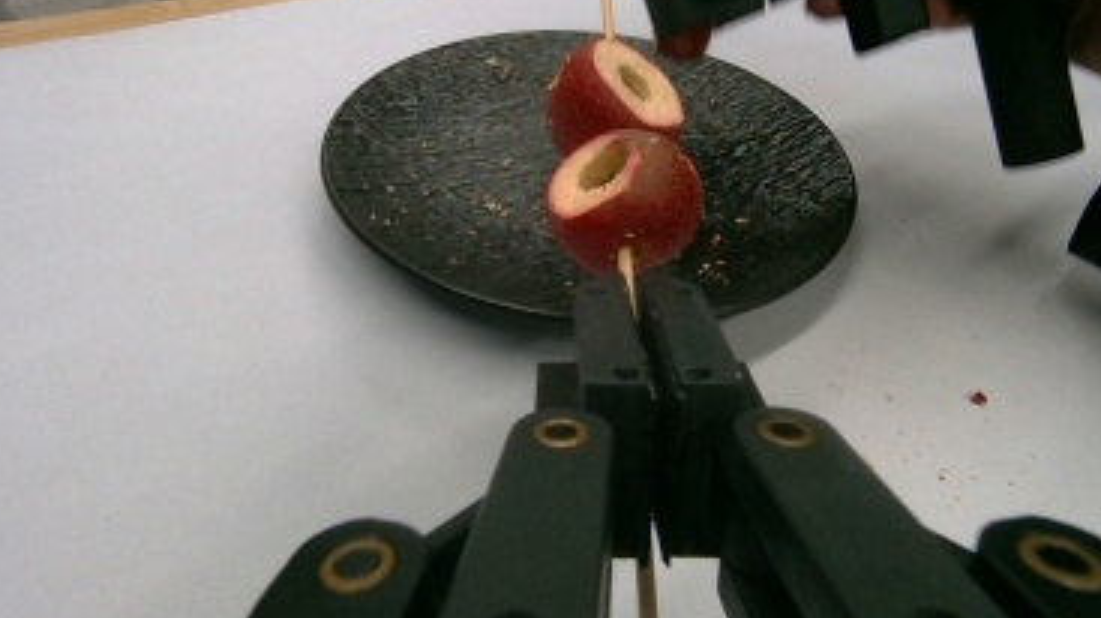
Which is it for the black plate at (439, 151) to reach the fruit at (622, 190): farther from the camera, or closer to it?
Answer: closer
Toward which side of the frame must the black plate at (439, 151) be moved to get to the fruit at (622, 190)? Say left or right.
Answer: right
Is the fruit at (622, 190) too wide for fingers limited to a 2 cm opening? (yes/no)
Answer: yes
